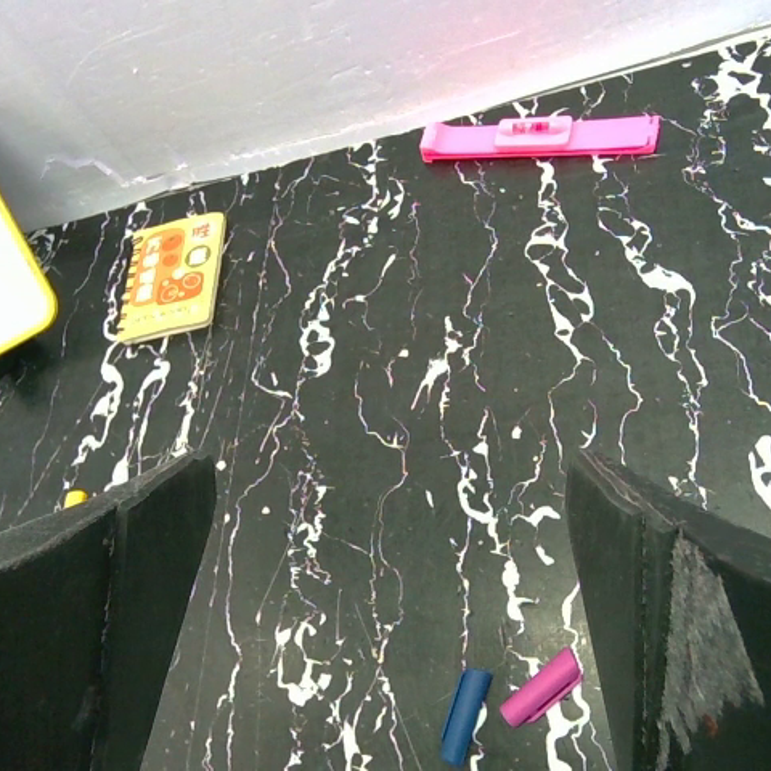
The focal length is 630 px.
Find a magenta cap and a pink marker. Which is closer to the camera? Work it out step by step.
Magenta cap: at (540, 688), depth ≈ 28.0 cm
Pink marker: at (540, 137), depth ≈ 41.8 cm
Compare the depths: 28.0 < 41.8
Closer: magenta cap
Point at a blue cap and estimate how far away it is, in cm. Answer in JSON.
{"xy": [465, 717], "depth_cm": 28.5}
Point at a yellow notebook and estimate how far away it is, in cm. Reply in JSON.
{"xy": [174, 277], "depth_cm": 47.6}
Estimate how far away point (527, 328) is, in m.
0.372
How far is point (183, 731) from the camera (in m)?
0.334
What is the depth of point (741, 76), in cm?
40.1
